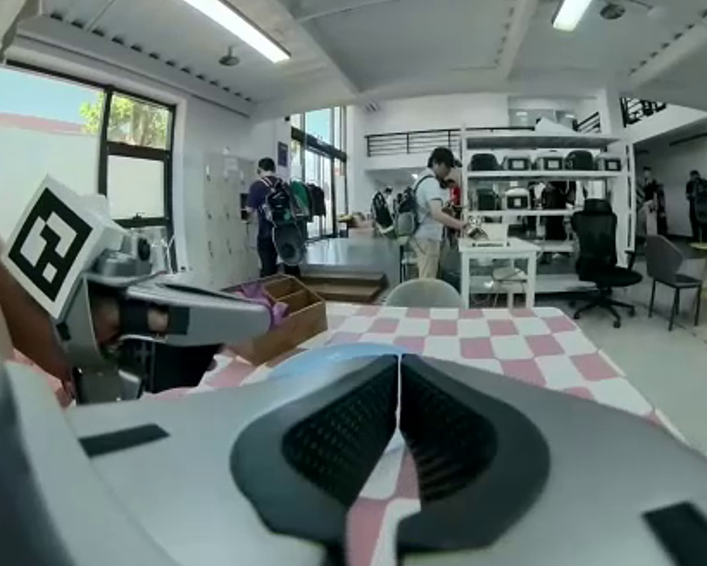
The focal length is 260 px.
From the viewpoint of this photo, point (238, 276) is 3.49m away.
In terms of distance to the camera, between point (394, 468) and point (366, 133) the larger belongs to point (366, 133).
The depth of point (421, 50) is 2.13m.
Along the camera's viewing axis, point (261, 352) is 0.49m out.
Seen from the camera, point (356, 125) lies at a depth of 5.24m.
